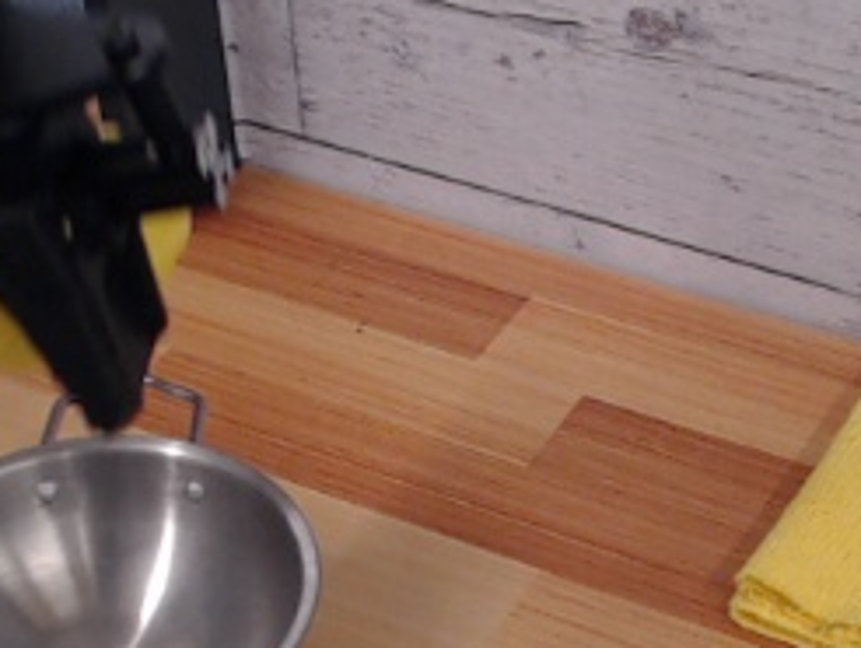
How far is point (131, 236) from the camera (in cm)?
35.1
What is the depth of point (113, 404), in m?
0.351
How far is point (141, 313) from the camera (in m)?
0.364
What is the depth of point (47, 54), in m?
0.314
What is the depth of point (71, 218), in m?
0.325
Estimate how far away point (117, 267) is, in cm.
35.7
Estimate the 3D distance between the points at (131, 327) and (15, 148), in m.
0.046
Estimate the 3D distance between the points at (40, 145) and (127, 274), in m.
0.041
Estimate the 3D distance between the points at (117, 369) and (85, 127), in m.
0.038
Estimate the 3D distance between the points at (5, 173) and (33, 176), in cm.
0.5
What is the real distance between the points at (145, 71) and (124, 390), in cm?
6.0
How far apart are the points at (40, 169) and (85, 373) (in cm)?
3.7
